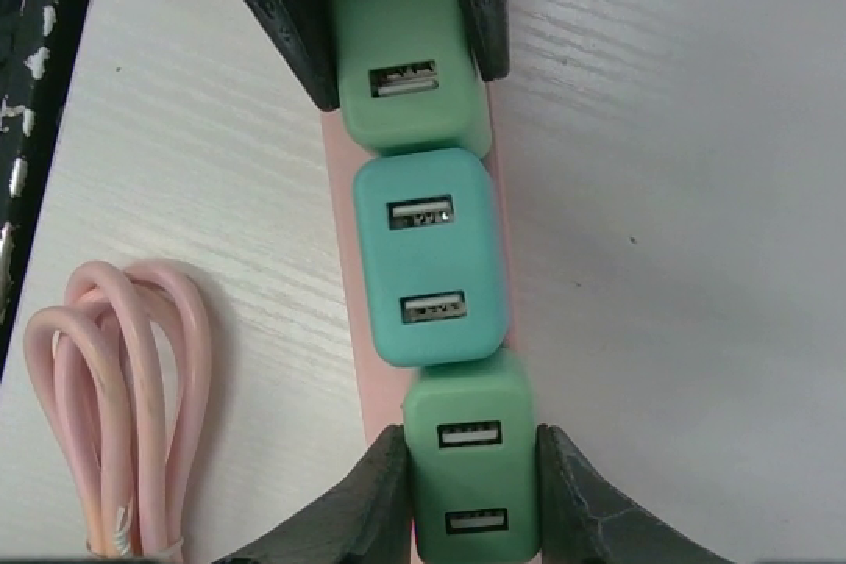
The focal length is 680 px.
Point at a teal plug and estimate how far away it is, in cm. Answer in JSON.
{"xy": [430, 258], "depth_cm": 12.5}
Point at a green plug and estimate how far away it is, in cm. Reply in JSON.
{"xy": [473, 477], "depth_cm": 13.1}
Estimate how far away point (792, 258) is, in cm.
19.6
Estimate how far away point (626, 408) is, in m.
0.205
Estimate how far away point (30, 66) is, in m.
0.196
